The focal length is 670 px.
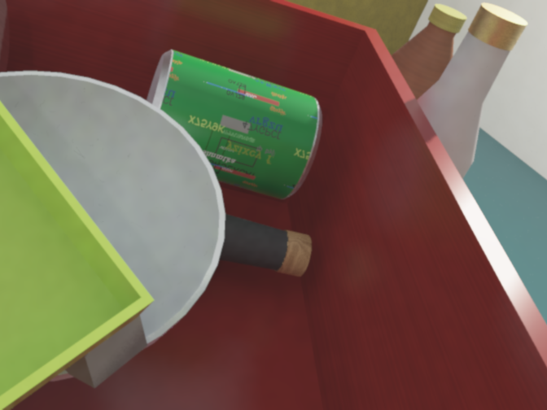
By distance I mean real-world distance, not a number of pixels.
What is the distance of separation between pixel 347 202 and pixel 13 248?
256 millimetres

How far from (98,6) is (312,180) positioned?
8.33 inches

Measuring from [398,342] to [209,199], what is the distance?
124 mm

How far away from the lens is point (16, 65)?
1.641 ft

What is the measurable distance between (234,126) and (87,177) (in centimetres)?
9.5

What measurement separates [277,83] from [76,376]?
0.32 metres

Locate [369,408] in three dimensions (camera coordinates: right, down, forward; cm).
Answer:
(5.1, 10.8, 35.8)

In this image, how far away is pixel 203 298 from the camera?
45.7cm

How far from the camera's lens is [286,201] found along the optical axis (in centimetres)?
59.4

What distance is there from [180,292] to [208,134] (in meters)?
0.12

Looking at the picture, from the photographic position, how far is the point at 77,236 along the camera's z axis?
0.26 meters

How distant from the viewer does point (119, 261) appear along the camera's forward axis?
25.5 cm

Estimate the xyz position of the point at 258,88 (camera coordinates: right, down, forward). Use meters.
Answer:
(-0.010, -0.075, 0.431)

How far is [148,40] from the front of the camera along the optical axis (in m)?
0.50

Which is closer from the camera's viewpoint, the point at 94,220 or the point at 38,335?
the point at 38,335

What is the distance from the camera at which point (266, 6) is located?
0.49 metres

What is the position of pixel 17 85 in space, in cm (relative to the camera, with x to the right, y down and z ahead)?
(-14.5, -6.8, 37.0)

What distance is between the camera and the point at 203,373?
40.3cm

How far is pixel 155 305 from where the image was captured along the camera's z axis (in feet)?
1.13
